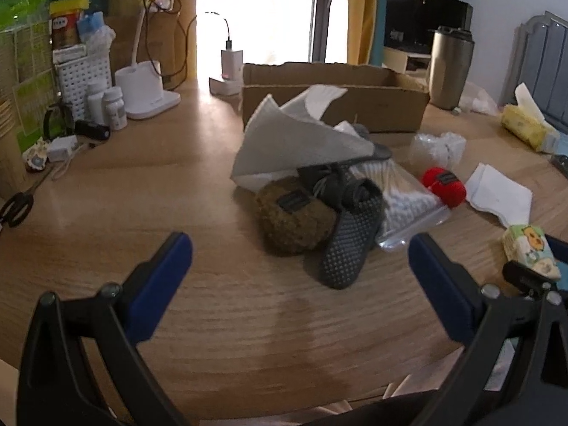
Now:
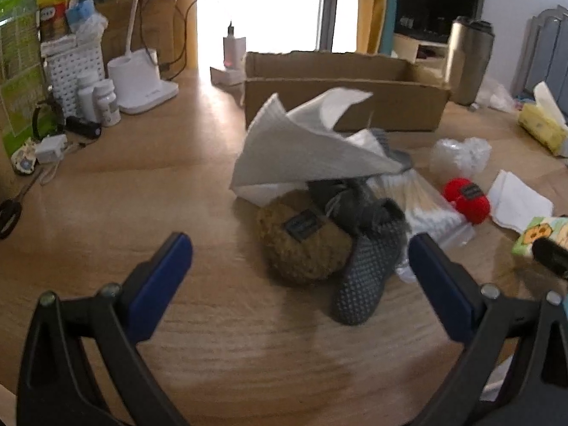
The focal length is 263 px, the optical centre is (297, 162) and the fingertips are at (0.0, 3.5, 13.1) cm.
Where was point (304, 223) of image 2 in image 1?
[294, 199]
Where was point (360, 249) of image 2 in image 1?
[343, 221]
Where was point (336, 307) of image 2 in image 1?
[324, 272]
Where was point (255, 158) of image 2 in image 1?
[252, 149]
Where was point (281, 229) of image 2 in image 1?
[275, 204]
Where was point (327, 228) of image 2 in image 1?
[315, 204]
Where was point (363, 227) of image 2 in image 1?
[346, 203]
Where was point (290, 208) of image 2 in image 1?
[283, 188]
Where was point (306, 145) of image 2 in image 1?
[295, 134]
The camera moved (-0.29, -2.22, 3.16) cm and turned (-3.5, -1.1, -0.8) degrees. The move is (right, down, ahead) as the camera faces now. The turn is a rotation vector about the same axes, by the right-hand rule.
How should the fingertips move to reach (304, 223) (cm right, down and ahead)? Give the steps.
Same point in image 1: (294, 199)
Lens distortion: small
Without the rotation = (294, 199) rotated by (3.5, 1.1, 0.8) degrees = (299, 183)
Disparity in y = 183 − 223 = -40 px
Pixels from centre = 183 − 162 = 21 px
Depth = (focal length × move down − pixels from centre × move ahead) / disparity = (263 × (-2.22) − 21 × 3.16) / (-40) = (-583.86 − 66.36) / (-40) = -650.22 / (-40) = 16.3 cm
Right of the camera = (x − centre x) × depth / focal length = (304 − 297) × 16.3 / 263 = 0.4 cm
Down from the camera = (y − centre y) × depth / focal length = (223 − 162) × 16.3 / 263 = 3.8 cm
Offset = (right, down, depth) − fingertips = (0.4, 3.8, 16.3) − (0.0, 3.5, 13.1) = (0.4, 0.3, 3.2) cm
Is that point where the fingertips would close? no
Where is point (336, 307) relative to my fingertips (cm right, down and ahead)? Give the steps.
Same point in image 1: (324, 272)
Lens distortion: too large to triangulate
Depth ≈ 13.7 cm
Right of the camera ≈ 2.3 cm
Down from the camera ≈ 8.6 cm
Offset = (right, down, depth) − fingertips = (2.3, 8.6, 13.7) − (0.0, 3.5, 13.1) = (2.3, 5.1, 0.6) cm
Is that point where the fingertips would close? no
